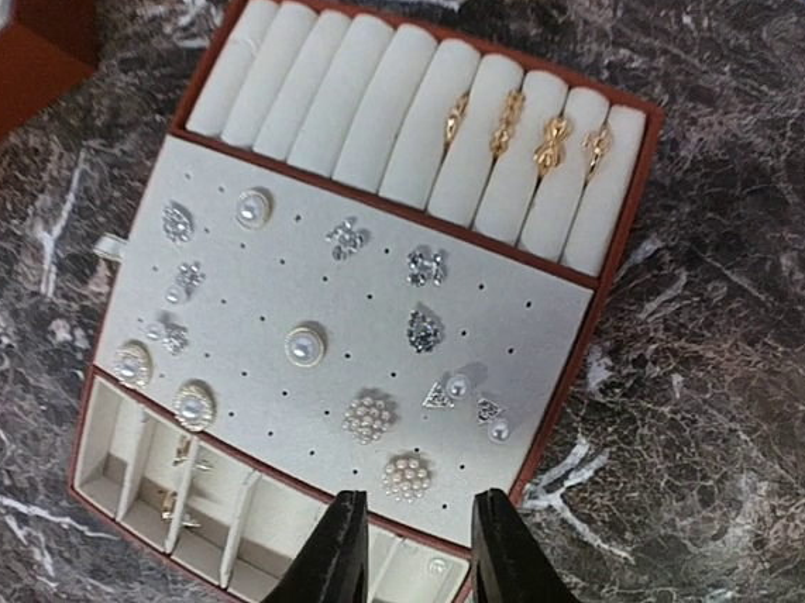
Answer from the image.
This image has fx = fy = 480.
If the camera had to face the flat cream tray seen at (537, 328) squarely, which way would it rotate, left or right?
right
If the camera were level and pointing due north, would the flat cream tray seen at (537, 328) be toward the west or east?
east
